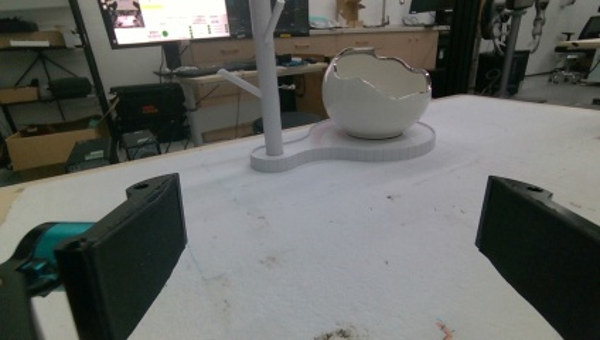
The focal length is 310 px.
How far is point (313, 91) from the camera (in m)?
2.330
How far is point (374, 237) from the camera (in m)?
0.224
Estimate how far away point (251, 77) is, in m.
1.441
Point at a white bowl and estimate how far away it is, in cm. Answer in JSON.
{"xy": [374, 109], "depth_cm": 34.7}
